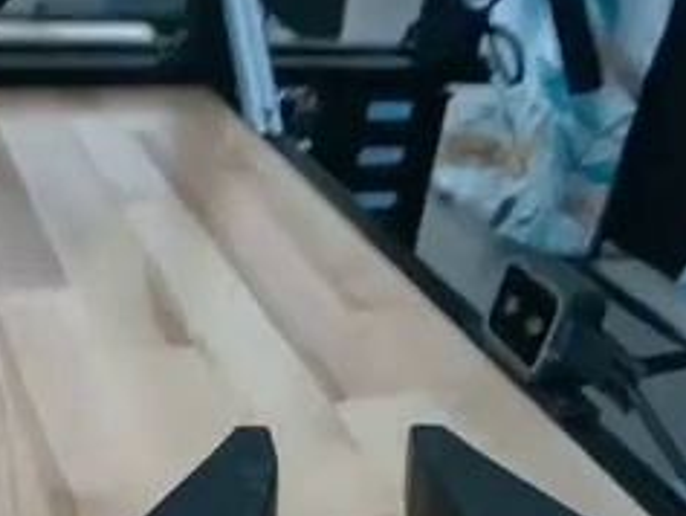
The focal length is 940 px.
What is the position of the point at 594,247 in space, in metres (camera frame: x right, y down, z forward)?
(0.678, -0.023, 2.625)

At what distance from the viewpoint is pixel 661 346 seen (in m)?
2.26

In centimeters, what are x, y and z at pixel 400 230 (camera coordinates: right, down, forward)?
(5.3, -2.5, 91.6)

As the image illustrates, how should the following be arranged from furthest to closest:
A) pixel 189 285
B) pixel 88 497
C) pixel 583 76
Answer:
1. pixel 583 76
2. pixel 189 285
3. pixel 88 497

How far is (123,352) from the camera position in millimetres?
422

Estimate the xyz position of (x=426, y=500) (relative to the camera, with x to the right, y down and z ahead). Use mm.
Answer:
(8, 23, 90)

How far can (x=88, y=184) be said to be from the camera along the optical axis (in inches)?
22.67

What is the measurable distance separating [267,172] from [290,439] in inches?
11.41

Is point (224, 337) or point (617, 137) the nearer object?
point (224, 337)

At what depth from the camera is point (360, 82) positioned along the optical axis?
833 millimetres

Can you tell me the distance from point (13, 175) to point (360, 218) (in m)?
0.22

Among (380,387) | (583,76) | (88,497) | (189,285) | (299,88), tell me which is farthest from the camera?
(299,88)

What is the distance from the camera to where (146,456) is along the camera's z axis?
0.36 m

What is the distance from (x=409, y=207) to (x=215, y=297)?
454 mm

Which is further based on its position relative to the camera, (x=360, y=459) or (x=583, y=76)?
(x=583, y=76)

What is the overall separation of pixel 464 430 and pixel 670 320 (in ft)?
6.89

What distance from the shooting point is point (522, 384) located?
0.45m

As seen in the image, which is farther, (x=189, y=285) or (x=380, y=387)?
(x=189, y=285)

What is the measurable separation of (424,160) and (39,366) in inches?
21.84

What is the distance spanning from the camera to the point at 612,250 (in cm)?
260.9

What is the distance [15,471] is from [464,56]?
25.34 inches

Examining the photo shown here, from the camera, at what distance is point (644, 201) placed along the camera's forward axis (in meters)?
2.46

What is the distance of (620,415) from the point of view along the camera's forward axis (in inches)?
18.00
